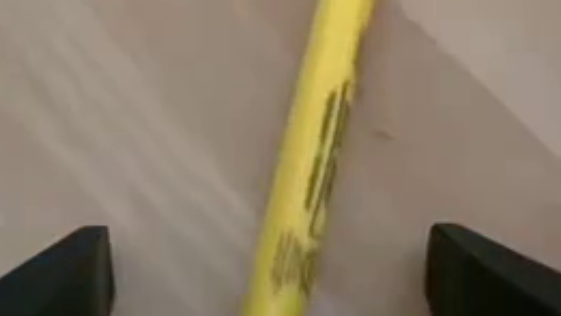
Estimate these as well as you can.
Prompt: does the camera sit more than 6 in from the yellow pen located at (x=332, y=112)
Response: no

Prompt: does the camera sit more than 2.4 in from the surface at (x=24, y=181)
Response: yes

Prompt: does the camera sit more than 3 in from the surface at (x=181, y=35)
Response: yes

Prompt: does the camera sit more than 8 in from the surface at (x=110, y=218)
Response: no

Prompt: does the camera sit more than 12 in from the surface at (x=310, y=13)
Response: no

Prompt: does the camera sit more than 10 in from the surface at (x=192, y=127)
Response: no

